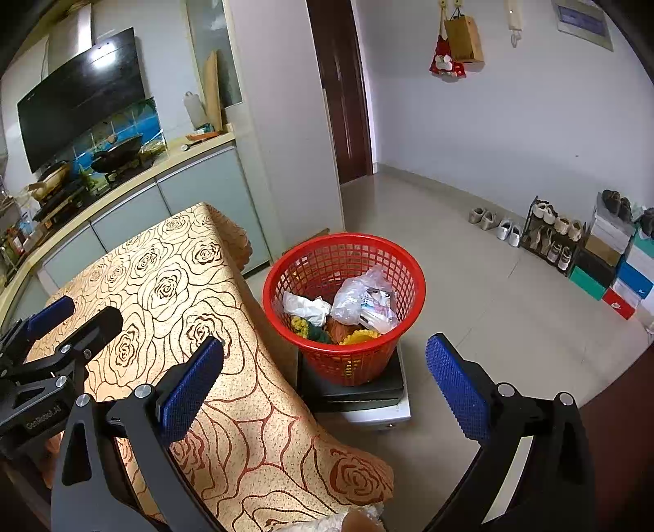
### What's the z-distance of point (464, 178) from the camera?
1.590 metres

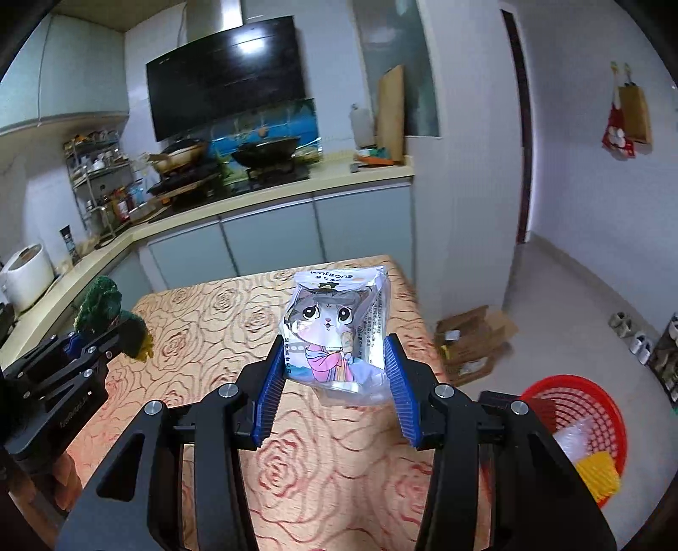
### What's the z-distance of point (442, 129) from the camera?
0.606 metres

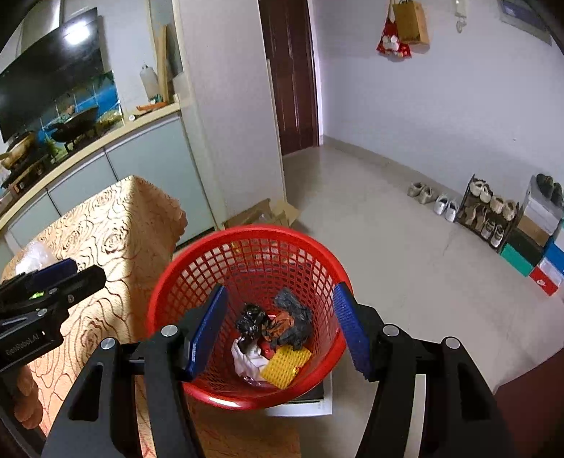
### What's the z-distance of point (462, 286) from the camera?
0.810 metres

